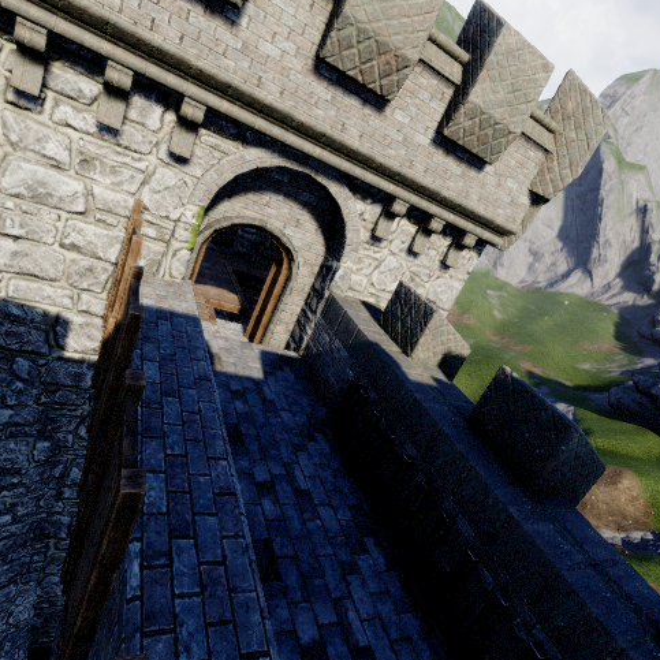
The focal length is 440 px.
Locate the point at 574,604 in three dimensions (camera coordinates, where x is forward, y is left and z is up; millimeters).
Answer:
(3813, -2231, -2500)

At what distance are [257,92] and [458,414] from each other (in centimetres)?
563

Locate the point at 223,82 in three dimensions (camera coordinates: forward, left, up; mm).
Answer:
(6507, 1524, 3573)

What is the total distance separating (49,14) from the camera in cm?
570

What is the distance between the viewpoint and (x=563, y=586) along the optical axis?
12.9 ft

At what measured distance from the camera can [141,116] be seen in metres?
6.82

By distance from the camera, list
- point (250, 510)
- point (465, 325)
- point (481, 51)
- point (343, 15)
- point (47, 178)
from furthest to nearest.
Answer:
point (465, 325), point (481, 51), point (47, 178), point (343, 15), point (250, 510)

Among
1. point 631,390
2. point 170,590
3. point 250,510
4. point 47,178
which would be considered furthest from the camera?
point 631,390

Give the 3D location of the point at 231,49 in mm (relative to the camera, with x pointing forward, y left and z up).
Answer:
(6375, 1375, 3960)

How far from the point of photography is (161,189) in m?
7.38

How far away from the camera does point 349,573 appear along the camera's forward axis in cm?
515

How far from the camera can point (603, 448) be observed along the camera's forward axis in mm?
36431

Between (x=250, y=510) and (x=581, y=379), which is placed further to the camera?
(x=581, y=379)

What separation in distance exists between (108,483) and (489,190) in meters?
8.57

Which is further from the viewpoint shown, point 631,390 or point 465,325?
point 465,325

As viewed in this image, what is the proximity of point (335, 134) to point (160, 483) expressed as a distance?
5954 millimetres

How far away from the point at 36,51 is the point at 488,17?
678cm

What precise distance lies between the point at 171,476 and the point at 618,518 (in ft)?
112

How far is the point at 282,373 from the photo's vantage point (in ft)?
29.0

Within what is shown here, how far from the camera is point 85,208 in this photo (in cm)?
716

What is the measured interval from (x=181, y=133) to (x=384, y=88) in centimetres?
327

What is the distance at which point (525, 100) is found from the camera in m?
7.67

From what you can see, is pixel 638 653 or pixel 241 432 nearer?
pixel 638 653
